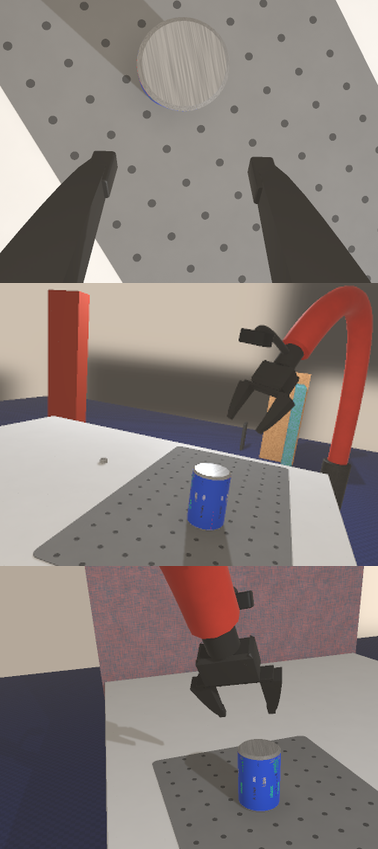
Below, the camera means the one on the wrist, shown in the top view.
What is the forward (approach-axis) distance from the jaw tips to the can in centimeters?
10.5 centimeters along the approach axis.

